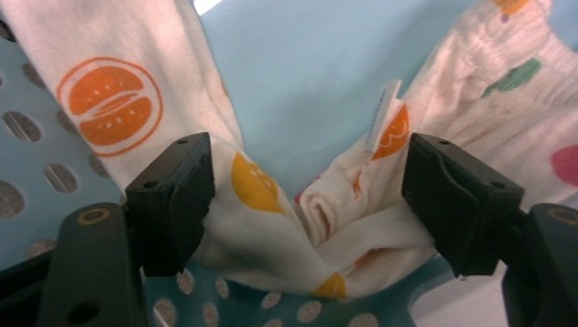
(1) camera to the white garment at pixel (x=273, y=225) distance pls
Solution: 9.8 cm.
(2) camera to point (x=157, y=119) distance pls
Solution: 10.5 cm.
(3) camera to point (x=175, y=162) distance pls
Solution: 7.8 cm.
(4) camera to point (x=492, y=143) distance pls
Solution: 10.2 cm.
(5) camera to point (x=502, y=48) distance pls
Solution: 10.1 cm.
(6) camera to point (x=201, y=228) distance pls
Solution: 8.6 cm.
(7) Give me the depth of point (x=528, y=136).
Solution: 10.2 cm.
